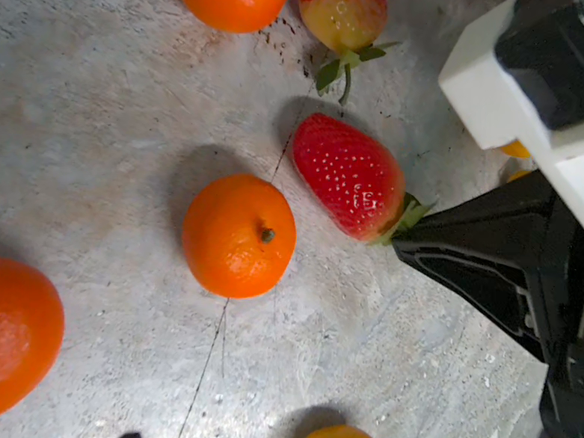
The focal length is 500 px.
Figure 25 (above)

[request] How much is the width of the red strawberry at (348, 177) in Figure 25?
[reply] The true width of the red strawberry at (348, 177) in Figure 25 is 1.4 inches.
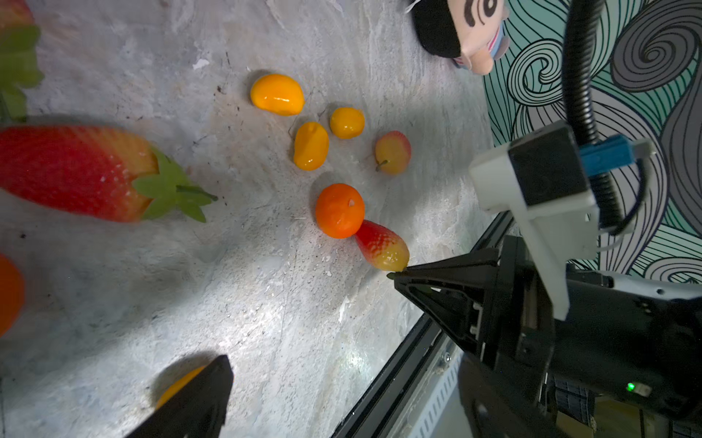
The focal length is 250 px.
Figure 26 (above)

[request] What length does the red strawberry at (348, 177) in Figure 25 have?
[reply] The longest visible dimension of the red strawberry at (348, 177) in Figure 25 is 2.4 inches.
